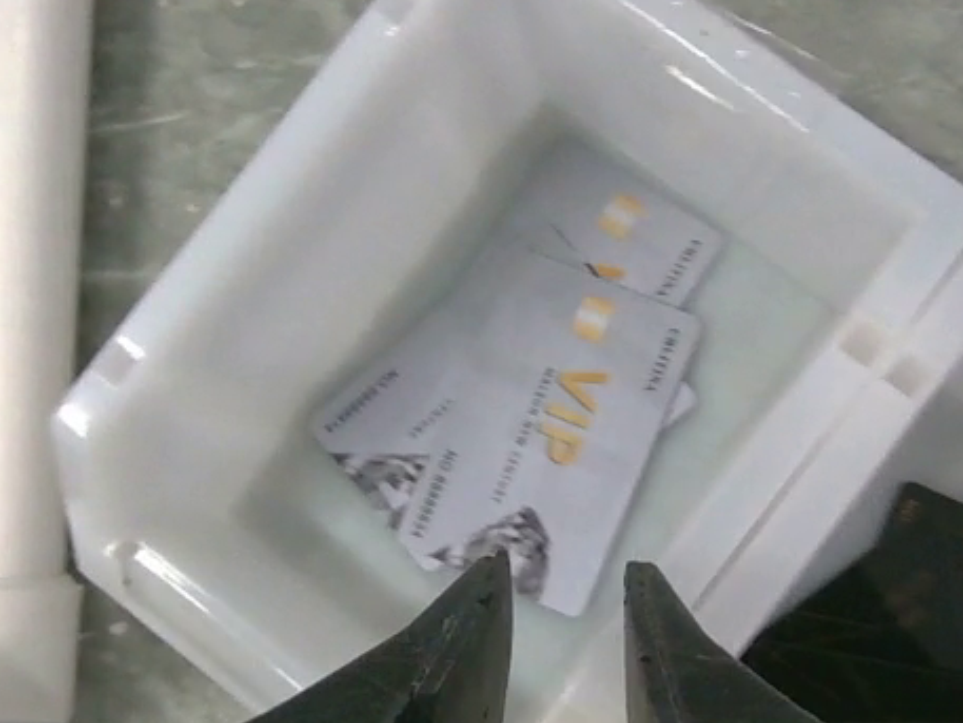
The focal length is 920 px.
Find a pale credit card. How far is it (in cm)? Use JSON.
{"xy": [572, 372], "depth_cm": 24.5}
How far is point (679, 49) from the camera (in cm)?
17.6
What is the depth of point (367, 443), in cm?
24.8
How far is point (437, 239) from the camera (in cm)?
24.8
